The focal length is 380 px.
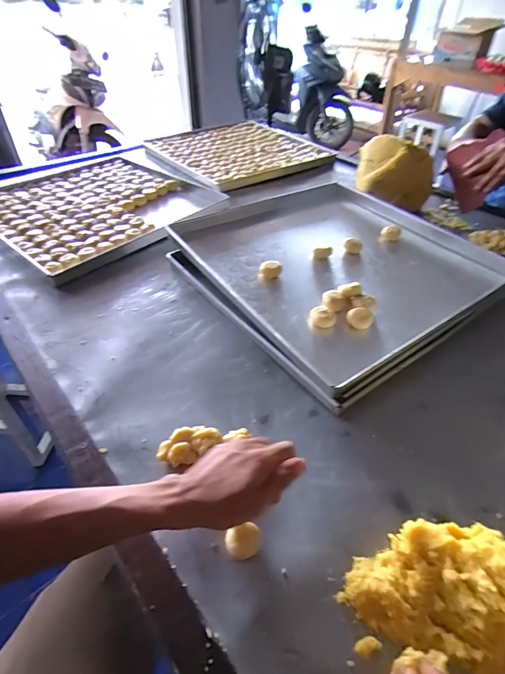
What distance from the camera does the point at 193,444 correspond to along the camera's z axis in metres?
0.471

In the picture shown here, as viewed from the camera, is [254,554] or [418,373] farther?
[418,373]

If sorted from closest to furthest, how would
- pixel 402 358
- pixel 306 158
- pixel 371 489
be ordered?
1. pixel 371 489
2. pixel 402 358
3. pixel 306 158

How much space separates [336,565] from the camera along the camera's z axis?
0.398m

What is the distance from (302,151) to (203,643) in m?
1.369

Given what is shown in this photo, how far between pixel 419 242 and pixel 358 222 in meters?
0.142

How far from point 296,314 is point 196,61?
212.9 centimetres

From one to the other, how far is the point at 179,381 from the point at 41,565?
29.3cm

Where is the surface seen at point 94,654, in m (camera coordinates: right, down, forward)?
(-0.187, 0.375, 0.453)

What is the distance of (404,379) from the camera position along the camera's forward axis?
56.8 cm

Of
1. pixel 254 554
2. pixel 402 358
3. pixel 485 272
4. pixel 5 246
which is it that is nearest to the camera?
pixel 254 554

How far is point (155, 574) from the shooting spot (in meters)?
0.386

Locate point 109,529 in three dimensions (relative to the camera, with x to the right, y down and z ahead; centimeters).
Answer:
(-13.1, 17.6, 34.8)

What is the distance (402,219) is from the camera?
35.18 inches

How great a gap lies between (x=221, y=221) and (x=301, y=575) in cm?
69.4

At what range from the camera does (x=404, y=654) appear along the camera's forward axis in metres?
0.323

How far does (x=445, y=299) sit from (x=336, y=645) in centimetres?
52.1

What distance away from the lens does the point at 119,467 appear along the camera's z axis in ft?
1.558

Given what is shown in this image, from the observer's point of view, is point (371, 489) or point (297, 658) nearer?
point (297, 658)

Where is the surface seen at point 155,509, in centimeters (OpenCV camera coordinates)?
(-8.9, 15.8, 35.0)

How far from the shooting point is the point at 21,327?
0.660 meters

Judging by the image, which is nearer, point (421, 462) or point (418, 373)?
point (421, 462)

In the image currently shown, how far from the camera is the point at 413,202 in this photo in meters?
1.019
